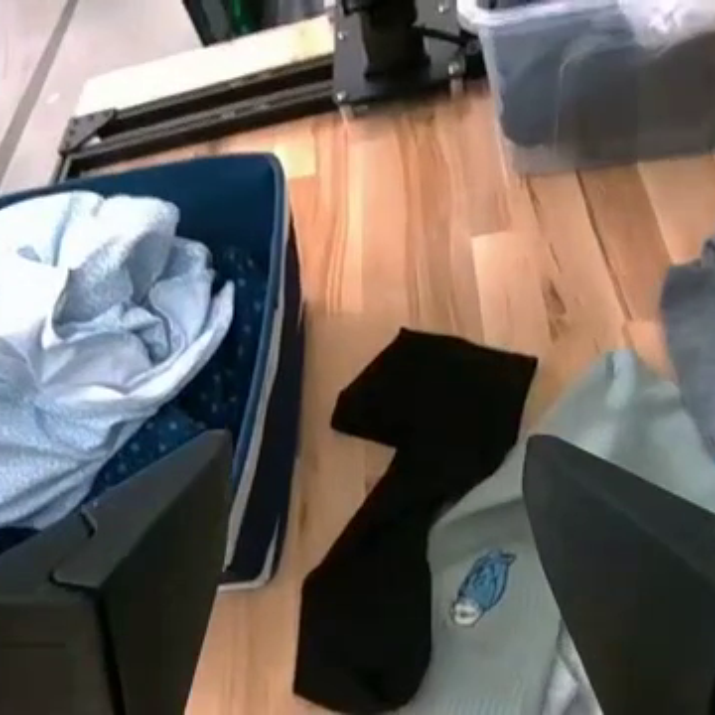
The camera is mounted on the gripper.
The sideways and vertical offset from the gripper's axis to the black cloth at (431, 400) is 59mm to the right and 109mm down.
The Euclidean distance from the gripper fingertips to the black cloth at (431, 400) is 315mm.
